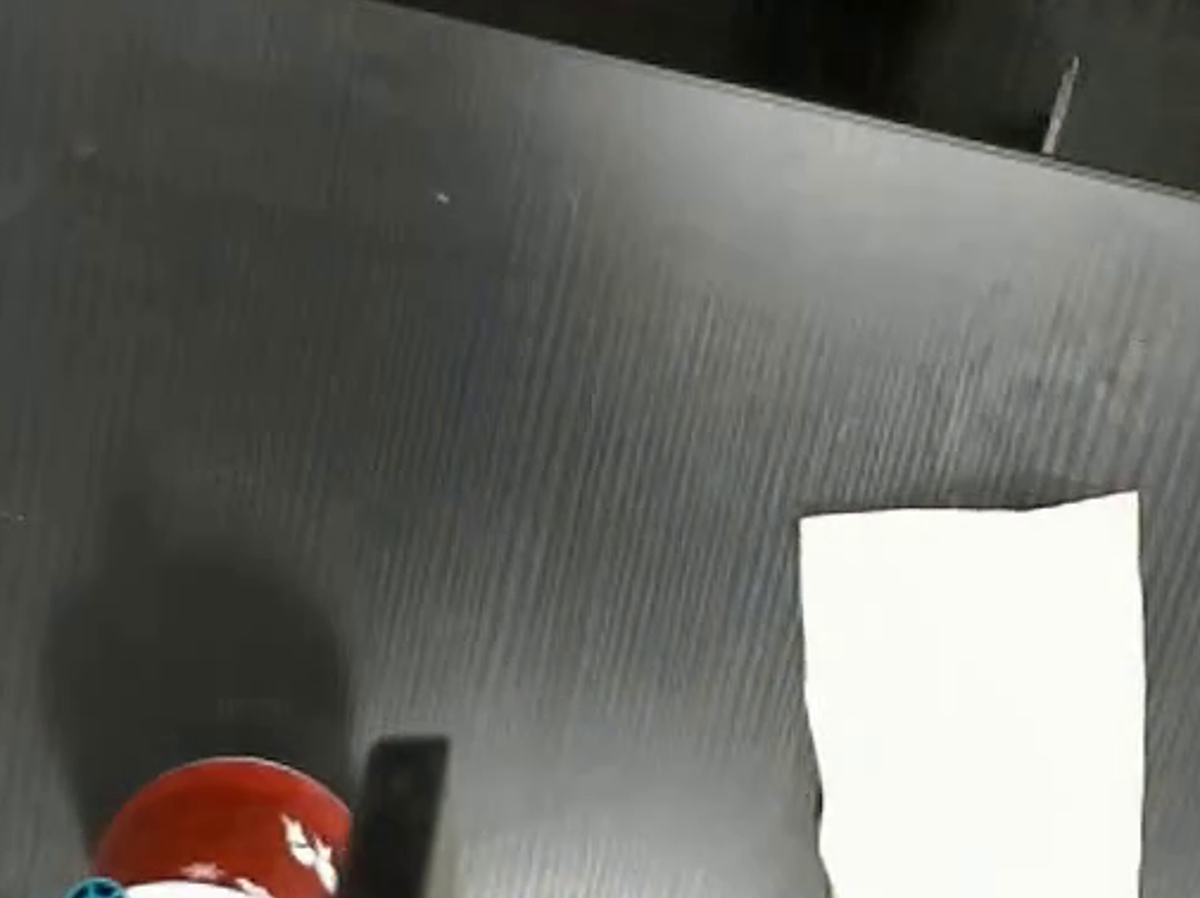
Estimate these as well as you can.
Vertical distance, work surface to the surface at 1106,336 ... 0.00 meters.
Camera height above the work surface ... 0.52 meters.
